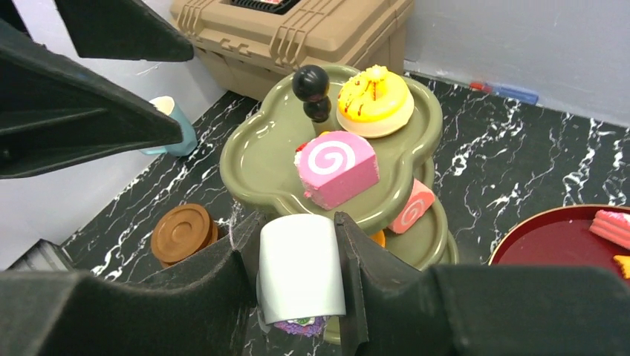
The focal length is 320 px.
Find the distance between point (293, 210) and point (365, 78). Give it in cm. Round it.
14 cm.
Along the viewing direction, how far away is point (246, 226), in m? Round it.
0.12 m.
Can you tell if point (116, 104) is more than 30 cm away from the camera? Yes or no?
No.
